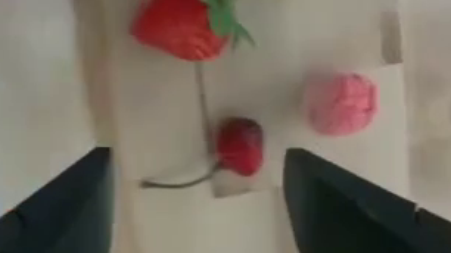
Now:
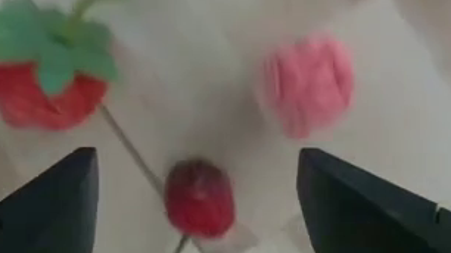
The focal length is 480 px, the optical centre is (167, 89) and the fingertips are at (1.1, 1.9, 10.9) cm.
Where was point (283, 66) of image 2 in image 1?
[344, 87]
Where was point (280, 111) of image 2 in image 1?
[328, 113]
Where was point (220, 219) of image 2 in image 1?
[253, 166]
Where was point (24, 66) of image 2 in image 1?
[203, 7]
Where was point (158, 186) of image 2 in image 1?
[207, 124]
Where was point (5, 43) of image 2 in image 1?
out of view
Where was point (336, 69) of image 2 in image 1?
[370, 104]
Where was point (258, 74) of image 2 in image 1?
[319, 82]
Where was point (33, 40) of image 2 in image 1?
out of view
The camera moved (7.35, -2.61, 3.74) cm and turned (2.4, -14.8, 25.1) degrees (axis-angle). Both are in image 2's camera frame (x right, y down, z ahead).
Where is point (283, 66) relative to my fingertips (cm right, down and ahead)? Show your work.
In image 1: (344, 87)
Lens distortion: small
With the camera's turn undone = (344, 87) rotated by (-2.4, 14.8, -25.1) degrees = (482, -7)
Disparity in x = 482 - 283 = 199 px
Pixels from centre = 482 - 167 = 315 px
Depth = (focal length × move right - pixels from centre × move ahead) / disparity = (480 × 7.35 - 315 × 3.74) / 199 = (3528 - 1178.1) / 199 = 2349.9 / 199 = 11.8 cm
Right of the camera = (x - centre x) × depth / focal length = (283 - 167) × 11.8 / 480 = 2.9 cm
Down from the camera = (y - centre y) × depth / focal length = (66 - 89) × 11.8 / 480 = -0.6 cm
Offset = (right, down, depth) - fingertips = (2.9, -0.6, 11.8) - (1.1, 1.9, 10.9) = (1.8, -2.5, 0.9) cm
If I closed now, would that point be between the fingertips? no
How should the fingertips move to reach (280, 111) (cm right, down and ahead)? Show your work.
In image 1: (328, 113)
Lens distortion: small
With the camera's turn undone = (328, 113) rotated by (-2.4, 14.8, -25.1) degrees = (477, 28)
Disparity in x = 477 - 280 = 197 px
Pixels from centre = 477 - 167 = 310 px
Depth = (focal length × move right - pixels from centre × move ahead) / disparity = (480 × 7.35 - 310 × 3.74) / 197 = (3528 - 1159.4) / 197 = 2368.6 / 197 = 12.0 cm
Right of the camera = (x - centre x) × depth / focal length = (280 - 167) × 12.0 / 480 = 2.8 cm
Down from the camera = (y - centre y) × depth / focal length = (111 - 89) × 12.0 / 480 = 0.6 cm
Offset = (right, down, depth) - fingertips = (2.8, 0.6, 12.0) - (1.1, 1.9, 10.9) = (1.7, -1.3, 1.1) cm
If I closed now, would that point be between the fingertips? maybe
